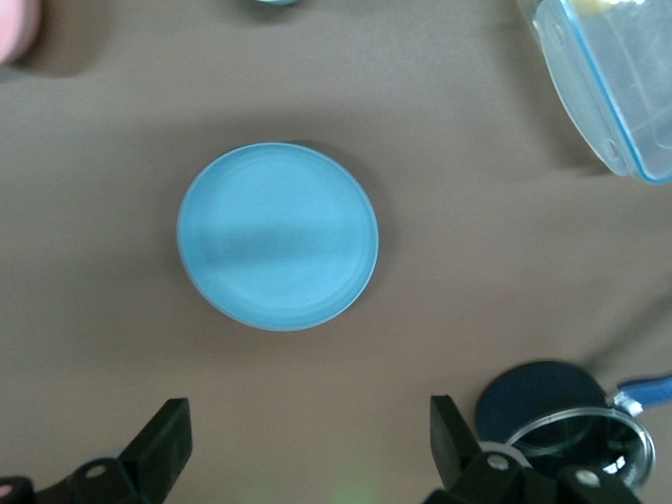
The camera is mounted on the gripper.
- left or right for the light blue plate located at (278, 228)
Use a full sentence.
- In this image, the light blue plate located at (278, 228) sits on the gripper's left.
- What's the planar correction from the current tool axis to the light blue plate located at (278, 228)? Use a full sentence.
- The in-plane displacement from the gripper axis to the light blue plate located at (278, 228) amounts to 4.8 centimetres left and 5.6 centimetres up.
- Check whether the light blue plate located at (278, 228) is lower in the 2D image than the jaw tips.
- No.
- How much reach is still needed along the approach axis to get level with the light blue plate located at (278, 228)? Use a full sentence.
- The fingertips would come level with the light blue plate located at (278, 228) after a forward move of 26.4 centimetres.
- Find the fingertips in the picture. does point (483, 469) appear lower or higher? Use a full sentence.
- In the picture, point (483, 469) appears lower than the fingertips.
